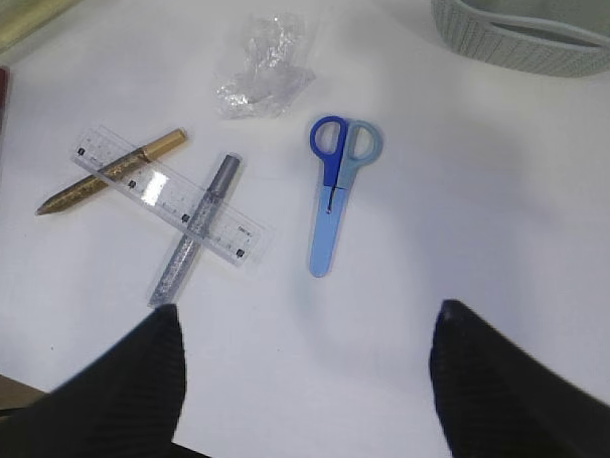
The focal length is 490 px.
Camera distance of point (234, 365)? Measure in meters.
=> 0.381 meters
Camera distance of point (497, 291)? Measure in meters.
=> 0.359 meters
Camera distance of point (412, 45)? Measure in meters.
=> 0.379 meters
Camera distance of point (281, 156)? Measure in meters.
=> 0.387 meters
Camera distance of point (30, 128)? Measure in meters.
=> 0.418 meters
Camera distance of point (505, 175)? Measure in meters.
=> 0.363 meters
